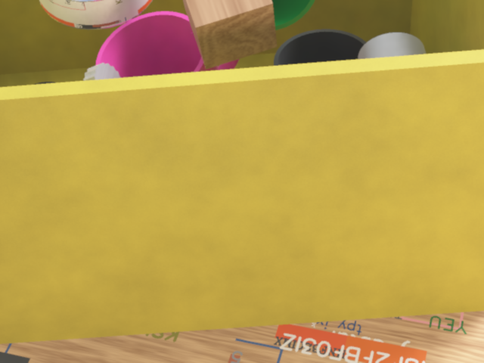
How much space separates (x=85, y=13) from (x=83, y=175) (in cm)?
14.5

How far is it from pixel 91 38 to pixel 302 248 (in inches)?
13.26

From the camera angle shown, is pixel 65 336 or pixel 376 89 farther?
pixel 65 336

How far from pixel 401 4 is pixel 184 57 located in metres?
0.23

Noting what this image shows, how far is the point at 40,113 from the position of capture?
1.540 feet

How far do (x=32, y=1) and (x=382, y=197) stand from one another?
38.9 centimetres

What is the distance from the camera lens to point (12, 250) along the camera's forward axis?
55.1cm

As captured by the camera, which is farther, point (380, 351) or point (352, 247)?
point (380, 351)

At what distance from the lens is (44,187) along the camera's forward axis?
51.1cm

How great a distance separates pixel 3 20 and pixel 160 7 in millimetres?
137

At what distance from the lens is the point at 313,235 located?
549 mm

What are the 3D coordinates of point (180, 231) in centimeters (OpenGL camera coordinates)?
(-3.7, -3.0, -54.2)

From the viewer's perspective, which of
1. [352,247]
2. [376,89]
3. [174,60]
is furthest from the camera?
[174,60]

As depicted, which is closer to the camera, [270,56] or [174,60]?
[174,60]

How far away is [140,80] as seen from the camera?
464mm

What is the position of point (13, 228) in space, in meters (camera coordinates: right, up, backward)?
(-0.136, -0.028, -0.536)

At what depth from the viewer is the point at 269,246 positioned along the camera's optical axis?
1.821 ft

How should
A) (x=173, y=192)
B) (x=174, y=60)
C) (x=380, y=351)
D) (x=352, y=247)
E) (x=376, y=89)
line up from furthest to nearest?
(x=174, y=60), (x=380, y=351), (x=352, y=247), (x=173, y=192), (x=376, y=89)

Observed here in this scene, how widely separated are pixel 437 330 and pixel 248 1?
253 mm

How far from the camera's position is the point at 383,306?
606mm

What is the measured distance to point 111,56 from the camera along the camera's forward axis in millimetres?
617

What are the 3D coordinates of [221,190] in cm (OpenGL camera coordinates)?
(-1.2, -0.5, -51.7)

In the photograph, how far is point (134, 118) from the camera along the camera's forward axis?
474mm
